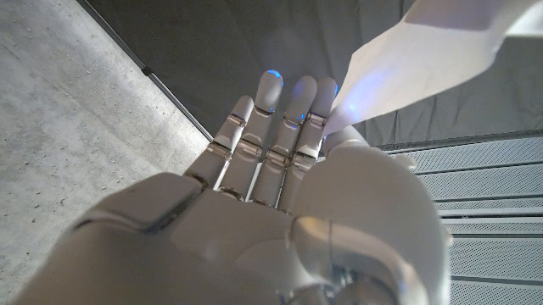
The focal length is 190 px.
**How far into the scene is the surface at (204, 65), counting from the camera? Measure in centimetres. Leave out the unit.**
60.8

**depth of the surface at (82, 96)
Measure in centimetres. Leave out the unit.**
54.2

**What distance is there between the surface at (82, 96) and the surface at (193, 153)? Measure in centimetres. Leave out the unit.**
42.9

**Is the surface at (142, 162) in excess of 86 centimetres from the lens?**
no

**Between the surface at (97, 193) and the surface at (193, 153), which is nearer the lens?**
surface at (97, 193)

**distance from camera to the surface at (452, 97)? Measure in centimetres. Leave out the unit.**
54.1

**What's the camera's distance to the surface at (115, 46)? Measure in centimetres. Leave out the unit.**
63.3

